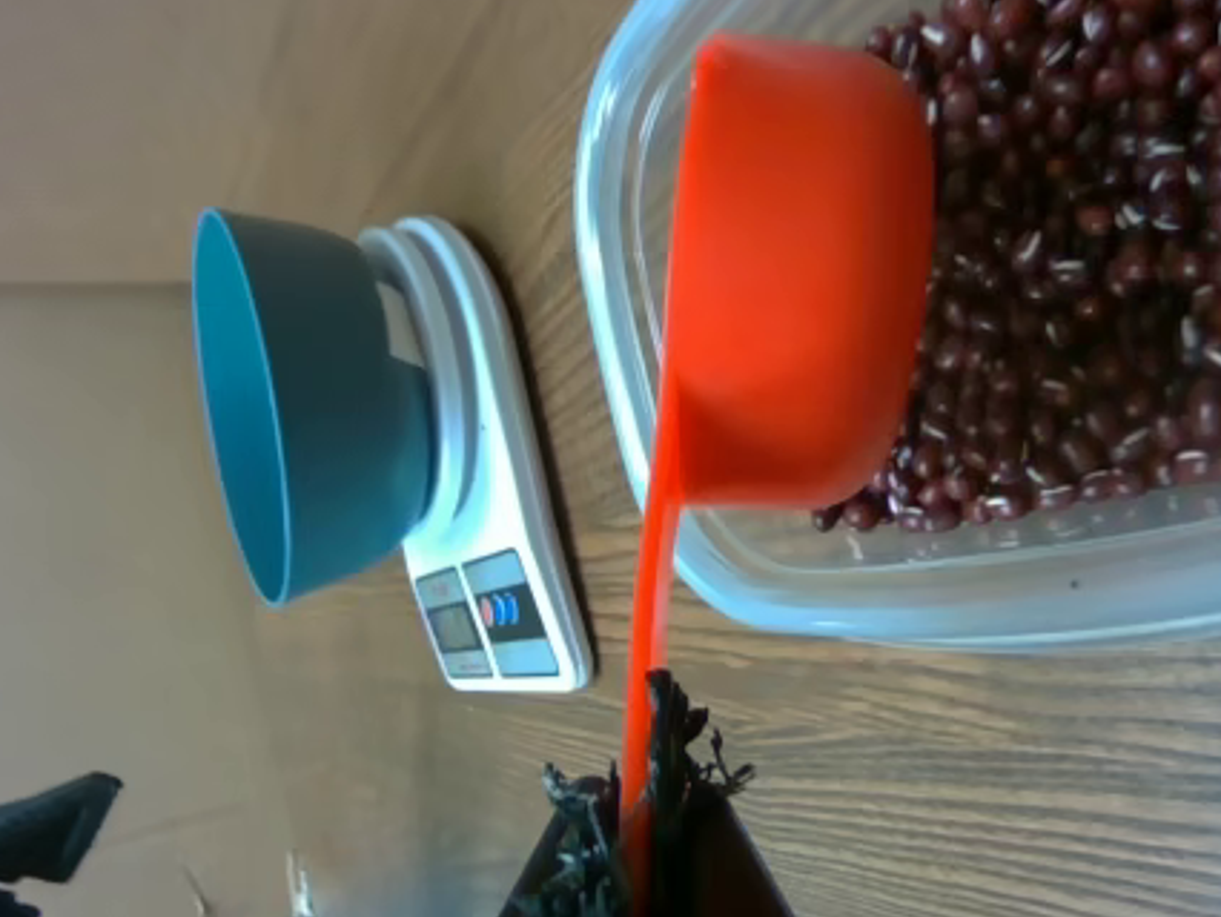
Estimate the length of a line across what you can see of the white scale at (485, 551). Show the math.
Actual size ≈ 20.6 cm
Edge pixels: (405, 222), (518, 687)
Size in pixels = sqrt((518 - 405)^2 + (687 - 222)^2) = 479 px
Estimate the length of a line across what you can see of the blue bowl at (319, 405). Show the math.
Actual size ≈ 13.9 cm
Edge pixels: (281, 222), (351, 573)
Size in pixels = sqrt((351 - 281)^2 + (573 - 222)^2) = 358 px
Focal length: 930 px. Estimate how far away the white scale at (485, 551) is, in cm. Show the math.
Distance = focal length * actual size / size in pixels = 930 * 20.6 / 479 = 40.0 cm
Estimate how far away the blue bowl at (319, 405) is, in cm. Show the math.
Distance = focal length * actual size / size in pixels = 930 * 13.9 / 358 = 36.1 cm
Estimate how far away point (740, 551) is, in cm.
17.7
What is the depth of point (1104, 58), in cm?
14.5
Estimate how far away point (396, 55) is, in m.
0.460
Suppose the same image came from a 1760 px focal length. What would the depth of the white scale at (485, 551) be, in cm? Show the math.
Distance = focal length * actual size / size in pixels = 1760 * 20.6 / 479 = 75.7 cm
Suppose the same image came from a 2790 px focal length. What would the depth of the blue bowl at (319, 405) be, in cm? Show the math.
Distance = focal length * actual size / size in pixels = 2790 * 13.9 / 358 = 108.3 cm
